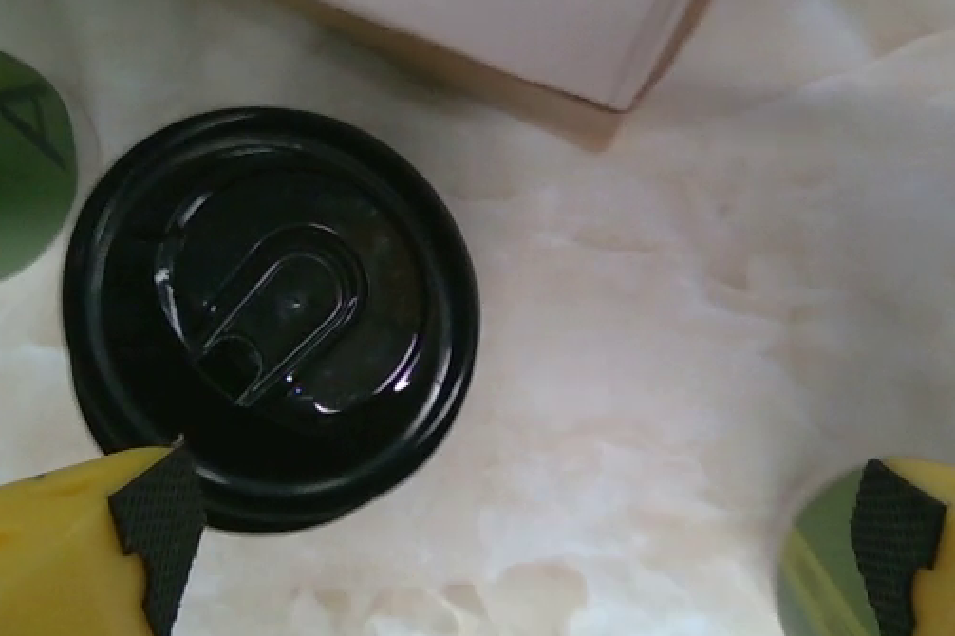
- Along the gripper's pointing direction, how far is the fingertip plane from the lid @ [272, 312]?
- 8.0 cm or so.
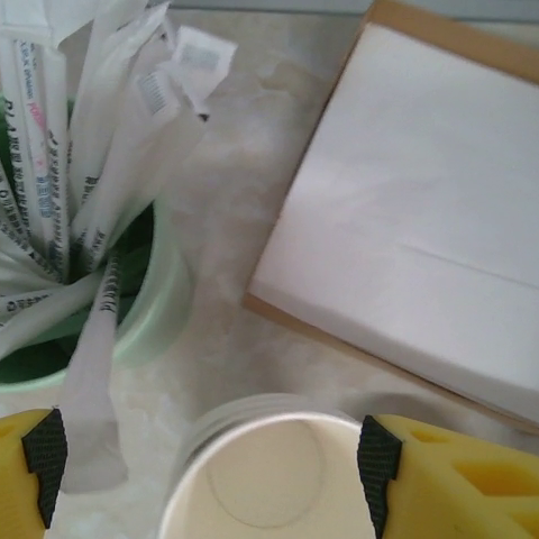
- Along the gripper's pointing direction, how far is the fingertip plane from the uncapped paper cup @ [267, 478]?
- 9.4 cm or so.
